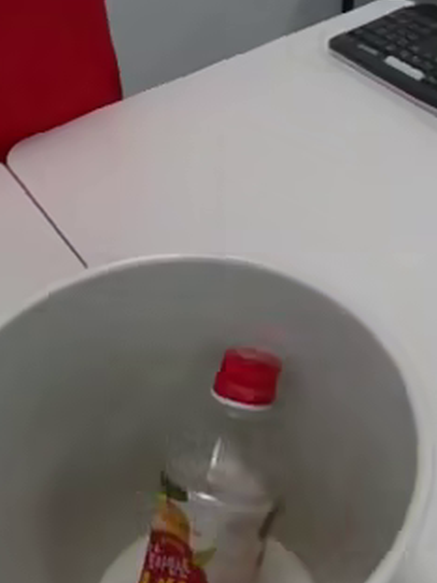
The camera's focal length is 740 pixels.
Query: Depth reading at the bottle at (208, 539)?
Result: 35.1 cm
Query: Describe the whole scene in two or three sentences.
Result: A clear plastic bottle with a red cap and a colorful label sits inside a round, light gray container. Behind it is a white tabletop with part of a black keyboard at the upper right. Something red is visible at the upper left, beyond the table's edge.
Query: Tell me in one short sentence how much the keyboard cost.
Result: I can't tell the keyboard's price from the photo.
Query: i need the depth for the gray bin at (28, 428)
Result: 36.9 cm
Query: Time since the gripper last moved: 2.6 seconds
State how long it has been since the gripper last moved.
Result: 2.6 seconds
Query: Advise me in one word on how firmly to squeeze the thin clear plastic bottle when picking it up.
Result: Gently
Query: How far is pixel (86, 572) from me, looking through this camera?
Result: 44.8 cm
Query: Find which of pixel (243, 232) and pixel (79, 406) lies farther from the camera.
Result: pixel (243, 232)
